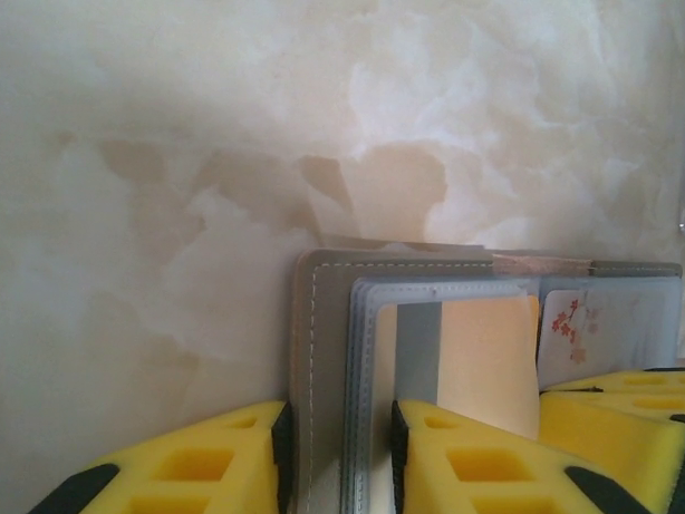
Say how far the point at x=186, y=259 is from the point at x=450, y=147.
a) 0.037 meters
b) 0.069 meters
c) 0.128 meters
b
Estimate how far from the lens the point at x=596, y=327 is.
a) 0.427 meters
b) 0.139 meters
c) 0.294 meters
d) 0.202 meters
b
I'm checking: the point at x=186, y=259 further than 0.053 meters from the camera?
a) No
b) Yes
b
Is the point at x=165, y=455 further away from the camera than the point at x=369, y=163?
a) No
b) Yes
a
Tell me the distance from the viewpoint to the point at x=137, y=433.
a) 0.162 meters
b) 0.079 meters
b
i need the depth for the point at x=450, y=147
a) 0.504 meters
b) 0.235 meters
c) 0.110 meters
d) 0.051 meters
c
Camera-to-point at x=189, y=377 range?
a) 0.287 meters
b) 0.083 meters
c) 0.154 meters
b
Distance, the point at x=137, y=433 to the point at x=369, y=163?
a) 0.071 meters
b) 0.035 meters
a
